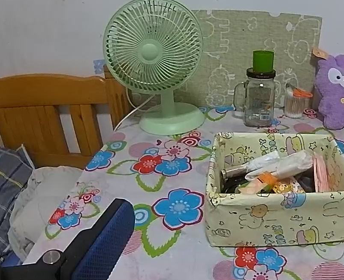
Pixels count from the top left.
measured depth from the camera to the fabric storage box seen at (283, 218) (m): 0.291
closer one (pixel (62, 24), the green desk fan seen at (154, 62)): green desk fan seen at (154, 62)
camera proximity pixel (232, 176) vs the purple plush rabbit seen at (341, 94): pixel (232, 176)
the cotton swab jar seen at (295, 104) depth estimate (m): 0.656
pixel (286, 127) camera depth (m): 0.623
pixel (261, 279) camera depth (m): 0.284
